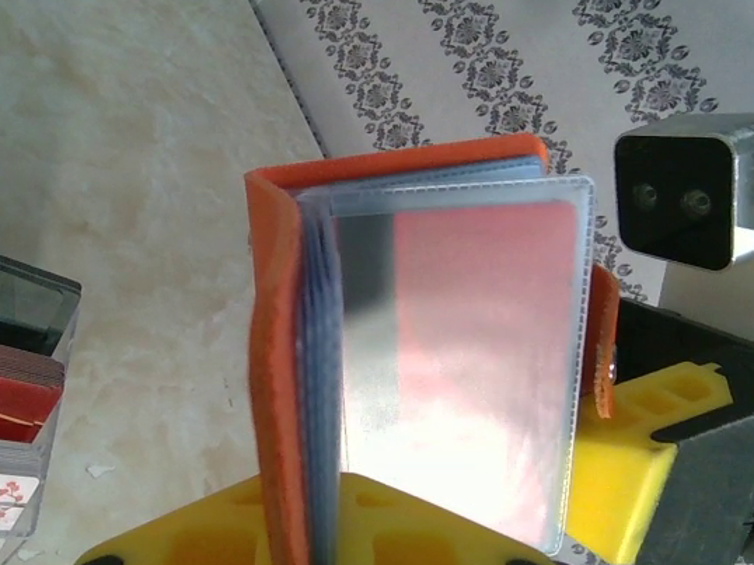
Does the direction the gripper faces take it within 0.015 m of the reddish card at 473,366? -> no
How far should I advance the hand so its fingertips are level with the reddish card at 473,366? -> approximately 24 mm
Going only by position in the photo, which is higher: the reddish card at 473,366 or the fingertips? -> the reddish card at 473,366
